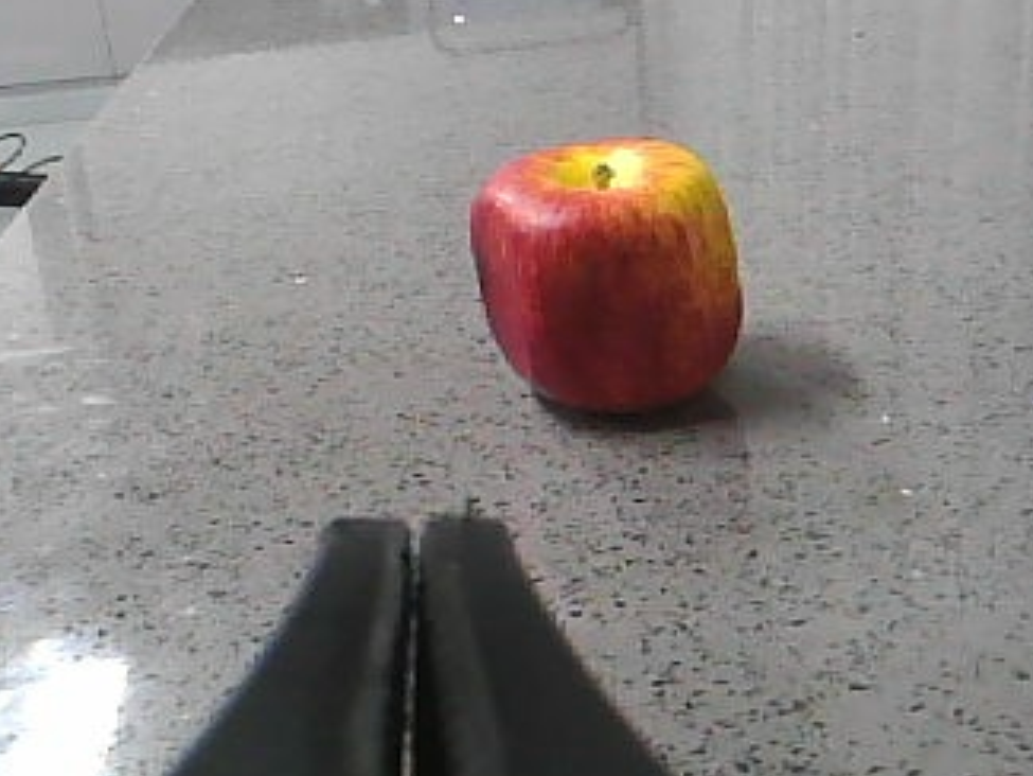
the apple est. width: 6.5 cm.
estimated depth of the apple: 38.7 cm.
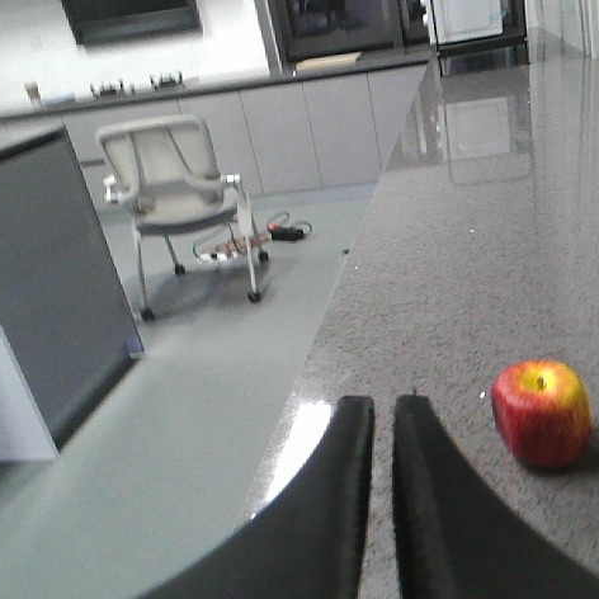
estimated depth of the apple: 43.0 cm.
